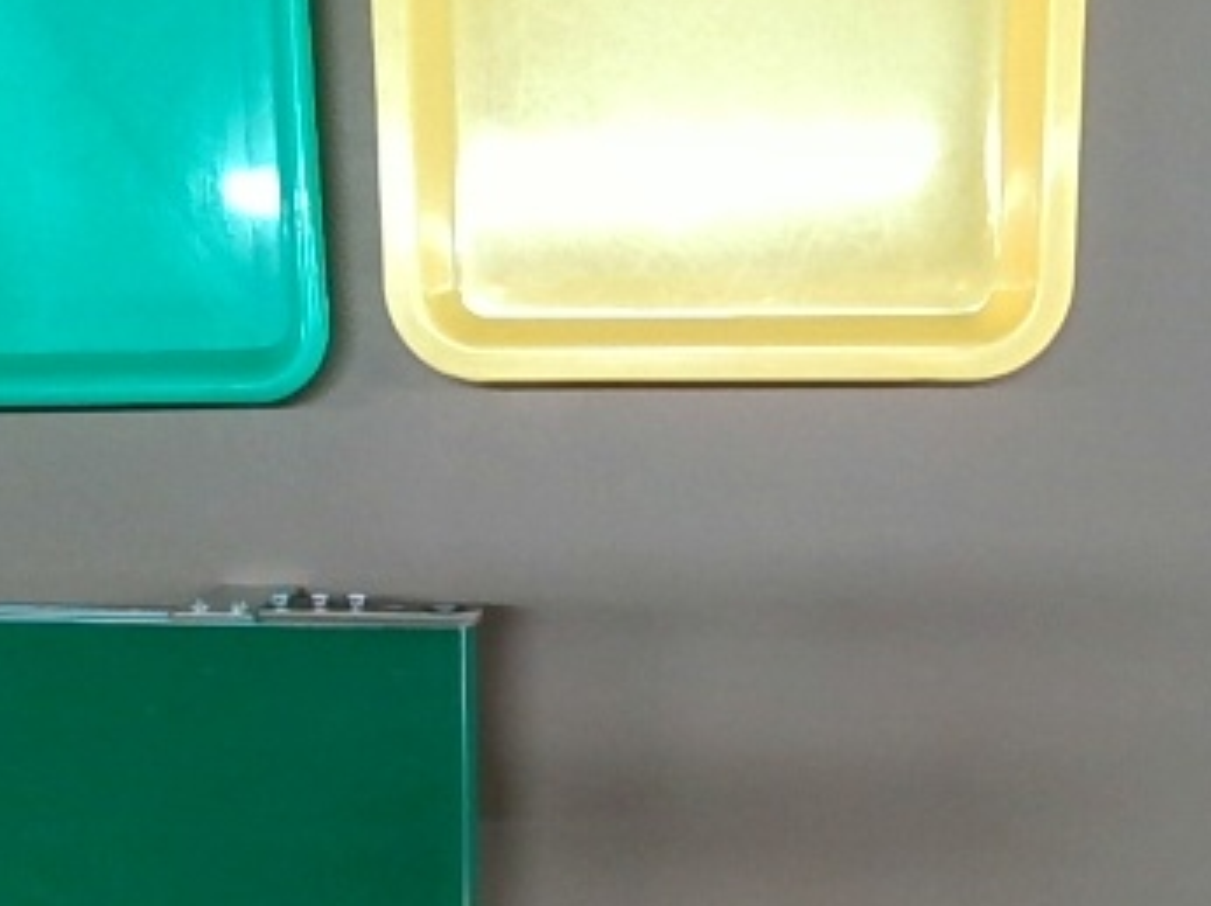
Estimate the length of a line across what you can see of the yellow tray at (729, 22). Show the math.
Physical size ≈ 26.1 cm
Edge pixels: (379, 69), (1079, 69)
Apparent size = 1079 - 379 = 700 px
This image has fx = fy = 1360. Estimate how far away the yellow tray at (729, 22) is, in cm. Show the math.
Depth = focal length × physical size / apparent size = 1360 × 26.1 / 700 = 50.7 cm
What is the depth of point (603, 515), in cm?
56.0
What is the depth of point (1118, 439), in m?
0.548
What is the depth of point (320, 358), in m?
0.531
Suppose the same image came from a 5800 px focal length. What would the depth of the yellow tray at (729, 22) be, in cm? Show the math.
Depth = focal length × physical size / apparent size = 5800 × 26.1 / 700 = 216.3 cm
